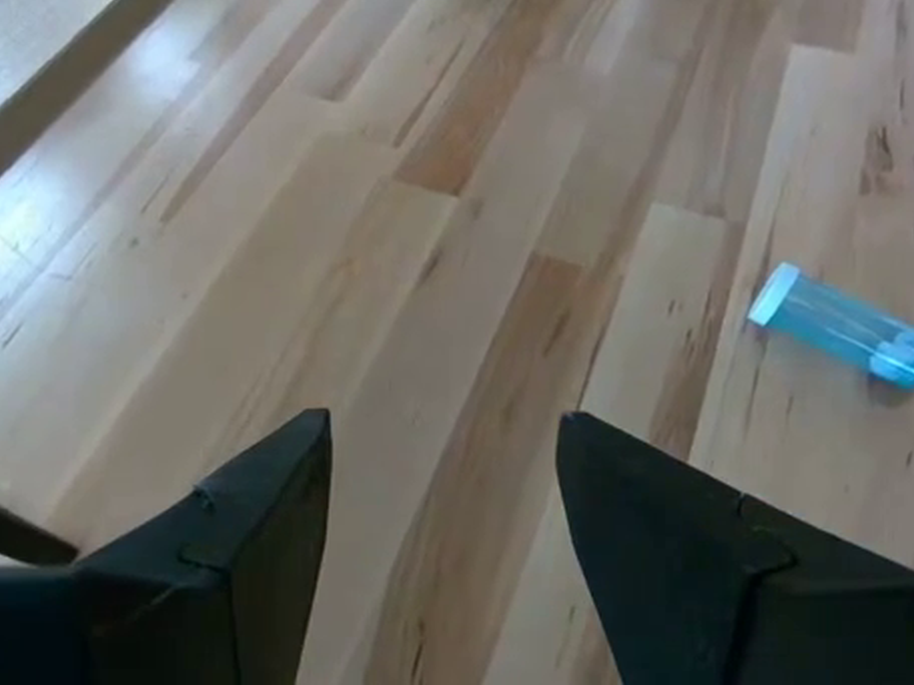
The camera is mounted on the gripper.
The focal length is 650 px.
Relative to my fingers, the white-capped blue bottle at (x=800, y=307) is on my right.
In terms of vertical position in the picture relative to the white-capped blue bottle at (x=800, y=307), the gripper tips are further down.
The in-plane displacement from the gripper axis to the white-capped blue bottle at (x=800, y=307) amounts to 150 mm right and 24 mm down.
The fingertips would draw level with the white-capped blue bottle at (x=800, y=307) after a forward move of 149 mm.
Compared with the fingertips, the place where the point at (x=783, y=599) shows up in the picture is lower.
